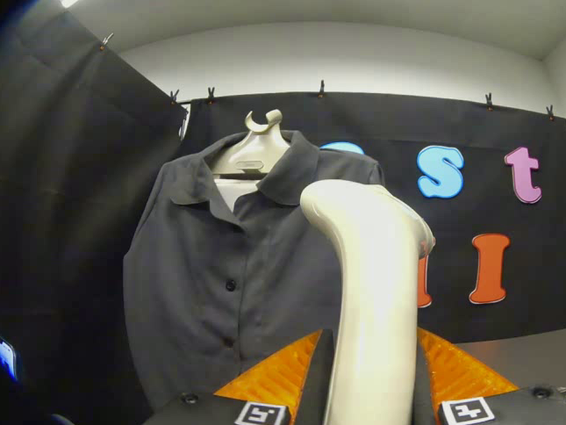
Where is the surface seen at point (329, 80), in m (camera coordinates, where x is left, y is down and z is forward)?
(-0.260, -1.036, 1.766)

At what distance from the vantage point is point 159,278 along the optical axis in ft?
1.421

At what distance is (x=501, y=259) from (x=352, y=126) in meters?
0.900

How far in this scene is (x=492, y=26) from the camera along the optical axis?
4.705 ft

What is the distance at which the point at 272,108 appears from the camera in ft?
4.331

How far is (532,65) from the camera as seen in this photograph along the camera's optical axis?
1.474 meters

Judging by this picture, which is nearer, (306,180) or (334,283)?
(334,283)

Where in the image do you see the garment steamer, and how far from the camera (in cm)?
(370, 327), 10.0 cm

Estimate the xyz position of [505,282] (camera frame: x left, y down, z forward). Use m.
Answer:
(-0.845, 0.325, 0.841)

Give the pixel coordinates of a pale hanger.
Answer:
[253,151]

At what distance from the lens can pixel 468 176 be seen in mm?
977

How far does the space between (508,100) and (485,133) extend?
974 mm

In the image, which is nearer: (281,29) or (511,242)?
(511,242)

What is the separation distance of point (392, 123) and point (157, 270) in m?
1.113

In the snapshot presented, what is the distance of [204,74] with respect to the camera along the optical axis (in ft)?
6.536

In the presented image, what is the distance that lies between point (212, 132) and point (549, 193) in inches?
64.60

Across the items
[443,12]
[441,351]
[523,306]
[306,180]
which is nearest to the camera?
[441,351]

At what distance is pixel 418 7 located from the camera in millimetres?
1566

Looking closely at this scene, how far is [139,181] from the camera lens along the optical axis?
1.179 meters

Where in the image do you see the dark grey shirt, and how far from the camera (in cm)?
[219,273], 41.8 cm
